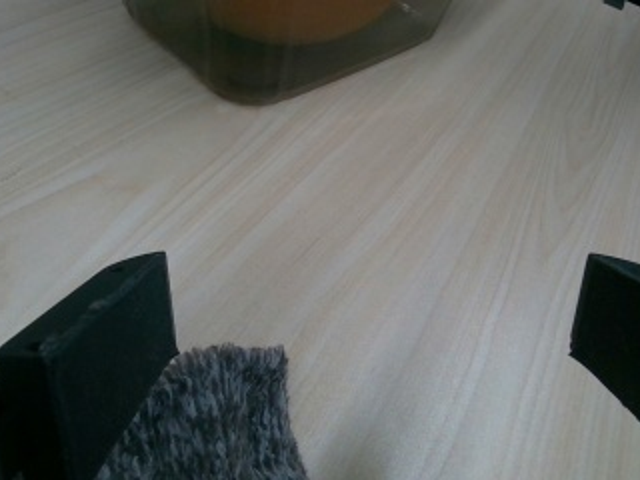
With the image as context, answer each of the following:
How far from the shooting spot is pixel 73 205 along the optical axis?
17.9cm

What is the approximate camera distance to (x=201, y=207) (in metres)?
0.19

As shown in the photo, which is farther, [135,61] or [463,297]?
[135,61]

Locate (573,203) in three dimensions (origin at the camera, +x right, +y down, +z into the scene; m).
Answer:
(0.143, -0.021, 0.239)

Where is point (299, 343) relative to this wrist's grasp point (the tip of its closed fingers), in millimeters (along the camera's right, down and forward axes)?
(-21, 31, 48)

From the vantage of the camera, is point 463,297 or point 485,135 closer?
point 463,297

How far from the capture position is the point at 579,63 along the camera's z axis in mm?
347

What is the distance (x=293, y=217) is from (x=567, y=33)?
0.34m

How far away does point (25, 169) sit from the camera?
7.30 inches

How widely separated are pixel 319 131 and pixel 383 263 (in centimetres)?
8.7

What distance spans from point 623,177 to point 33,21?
0.36m

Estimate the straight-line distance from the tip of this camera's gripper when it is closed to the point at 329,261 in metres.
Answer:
0.07

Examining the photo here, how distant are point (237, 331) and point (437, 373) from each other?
3.03 inches

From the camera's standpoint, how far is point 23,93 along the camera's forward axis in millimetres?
211

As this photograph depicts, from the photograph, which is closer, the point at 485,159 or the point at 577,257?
the point at 577,257

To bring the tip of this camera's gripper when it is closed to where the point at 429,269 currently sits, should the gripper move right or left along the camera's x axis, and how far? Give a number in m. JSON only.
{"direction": "right", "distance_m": 0.036}

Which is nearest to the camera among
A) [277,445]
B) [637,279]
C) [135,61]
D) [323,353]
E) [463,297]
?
[637,279]

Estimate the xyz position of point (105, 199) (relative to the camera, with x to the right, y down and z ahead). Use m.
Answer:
(-0.090, -0.017, 0.184)

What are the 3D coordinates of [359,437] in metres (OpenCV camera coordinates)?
(0.013, 0.066, 0.145)

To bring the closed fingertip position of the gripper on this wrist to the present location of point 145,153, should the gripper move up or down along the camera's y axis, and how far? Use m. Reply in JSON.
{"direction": "up", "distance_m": 0.048}

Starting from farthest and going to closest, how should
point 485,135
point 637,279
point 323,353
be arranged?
point 485,135 > point 323,353 > point 637,279

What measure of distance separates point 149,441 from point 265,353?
4.1 centimetres

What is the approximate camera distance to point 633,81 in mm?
347

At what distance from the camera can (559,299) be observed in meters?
0.20

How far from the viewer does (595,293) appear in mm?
75

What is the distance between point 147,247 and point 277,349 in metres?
0.07

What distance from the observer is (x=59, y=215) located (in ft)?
0.57
